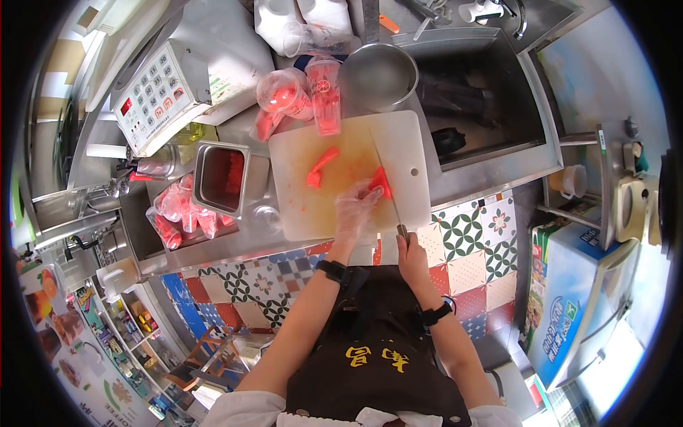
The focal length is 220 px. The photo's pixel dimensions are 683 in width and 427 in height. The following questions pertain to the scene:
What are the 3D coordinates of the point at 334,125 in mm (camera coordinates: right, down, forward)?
(-22, -179, 468)

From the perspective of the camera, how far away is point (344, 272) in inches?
16.08

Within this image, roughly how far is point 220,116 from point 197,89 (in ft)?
1.048

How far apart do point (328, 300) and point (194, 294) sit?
8.336 feet

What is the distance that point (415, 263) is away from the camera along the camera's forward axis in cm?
43.2

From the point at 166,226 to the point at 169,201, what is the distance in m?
0.300

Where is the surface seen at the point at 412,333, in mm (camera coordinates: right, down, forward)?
(150, 281, 405)

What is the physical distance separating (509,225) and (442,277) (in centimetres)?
65.2

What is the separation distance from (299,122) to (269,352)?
1.779 feet

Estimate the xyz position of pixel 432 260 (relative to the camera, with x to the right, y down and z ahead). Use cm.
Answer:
(61.4, 38.2, 140.3)

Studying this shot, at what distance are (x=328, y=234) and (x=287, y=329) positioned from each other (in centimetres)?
29.0

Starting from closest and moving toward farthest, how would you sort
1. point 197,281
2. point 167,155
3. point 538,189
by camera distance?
point 167,155, point 538,189, point 197,281

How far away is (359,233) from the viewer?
1.449 feet

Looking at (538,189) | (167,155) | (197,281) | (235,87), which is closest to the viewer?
(235,87)

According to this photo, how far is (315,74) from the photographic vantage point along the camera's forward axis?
17.01 inches

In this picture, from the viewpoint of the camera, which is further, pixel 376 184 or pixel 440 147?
pixel 440 147

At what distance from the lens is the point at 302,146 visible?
1.737 feet

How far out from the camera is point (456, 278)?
1.398m

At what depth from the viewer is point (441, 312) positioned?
1.227 ft

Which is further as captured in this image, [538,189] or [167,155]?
[538,189]

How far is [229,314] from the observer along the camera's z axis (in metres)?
1.897

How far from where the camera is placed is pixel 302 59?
1.602 feet
